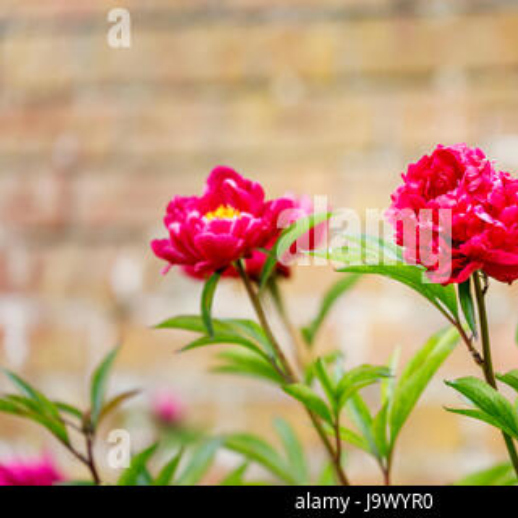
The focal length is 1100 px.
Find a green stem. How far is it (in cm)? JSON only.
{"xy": [287, 368], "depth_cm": 88.9}
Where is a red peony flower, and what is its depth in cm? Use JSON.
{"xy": [467, 217], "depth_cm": 74.3}
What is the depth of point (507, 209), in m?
0.75
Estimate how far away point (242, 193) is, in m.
0.85
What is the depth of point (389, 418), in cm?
91.2
